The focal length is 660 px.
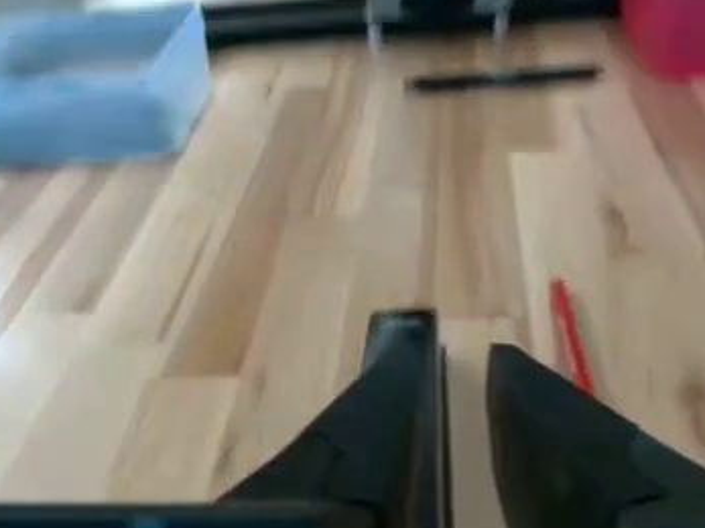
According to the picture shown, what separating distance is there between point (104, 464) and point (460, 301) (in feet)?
0.57

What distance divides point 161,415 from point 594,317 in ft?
0.66

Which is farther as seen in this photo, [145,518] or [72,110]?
[72,110]

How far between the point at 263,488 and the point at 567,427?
3.4 cm

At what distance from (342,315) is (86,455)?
127 mm

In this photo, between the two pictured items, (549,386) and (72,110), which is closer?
(549,386)

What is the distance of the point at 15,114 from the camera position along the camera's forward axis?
459 millimetres

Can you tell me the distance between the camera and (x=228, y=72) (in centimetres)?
57.2

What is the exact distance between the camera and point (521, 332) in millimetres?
300

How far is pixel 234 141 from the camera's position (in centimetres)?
47.6

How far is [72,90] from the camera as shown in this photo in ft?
1.45

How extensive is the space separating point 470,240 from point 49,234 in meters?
0.26

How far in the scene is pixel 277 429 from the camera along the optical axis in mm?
280

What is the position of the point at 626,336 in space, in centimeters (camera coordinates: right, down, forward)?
(12.3, 3.2, 28.7)

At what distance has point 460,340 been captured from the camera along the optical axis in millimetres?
301

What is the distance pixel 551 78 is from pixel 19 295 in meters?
0.38

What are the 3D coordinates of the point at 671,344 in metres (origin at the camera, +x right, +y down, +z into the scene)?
(0.140, 0.035, 0.279)

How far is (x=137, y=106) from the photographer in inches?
17.61

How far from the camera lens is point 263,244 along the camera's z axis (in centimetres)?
37.8

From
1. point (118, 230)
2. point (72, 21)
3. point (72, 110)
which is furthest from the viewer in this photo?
point (72, 21)

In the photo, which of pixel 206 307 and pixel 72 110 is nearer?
pixel 206 307

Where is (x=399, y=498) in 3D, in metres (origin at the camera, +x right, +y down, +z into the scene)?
(0.005, 0.024, 0.067)

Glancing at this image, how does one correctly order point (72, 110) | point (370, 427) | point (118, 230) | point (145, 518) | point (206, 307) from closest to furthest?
point (145, 518) → point (370, 427) → point (206, 307) → point (118, 230) → point (72, 110)
